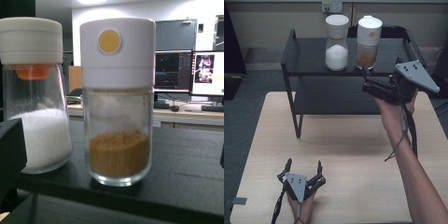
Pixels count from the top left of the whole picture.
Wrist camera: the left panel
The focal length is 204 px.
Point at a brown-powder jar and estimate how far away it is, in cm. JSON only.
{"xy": [118, 99], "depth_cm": 15.7}
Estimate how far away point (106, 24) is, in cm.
14.5
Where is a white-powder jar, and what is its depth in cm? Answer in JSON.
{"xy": [34, 93], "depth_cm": 19.1}
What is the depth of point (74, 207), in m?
0.37
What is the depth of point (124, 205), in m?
0.17
